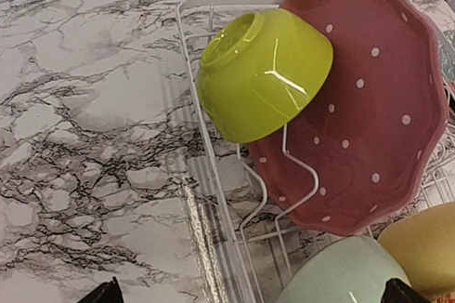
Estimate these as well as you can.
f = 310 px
How wide should I open the fingers to get around the lime-green ceramic bowl at (266, 64)? Round it. 10 centimeters
From where the camera stands, is the rack at (266, 249) or the lime-green ceramic bowl at (266, 64) closer? the lime-green ceramic bowl
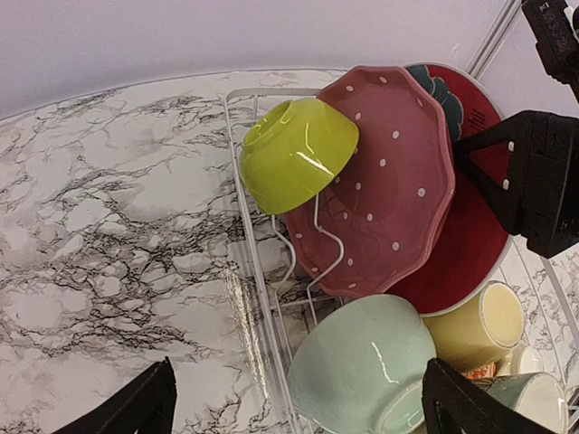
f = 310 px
From where the camera stands, is the lime-green ceramic bowl at (298, 148) or the rack at (292, 300) closer? the lime-green ceramic bowl
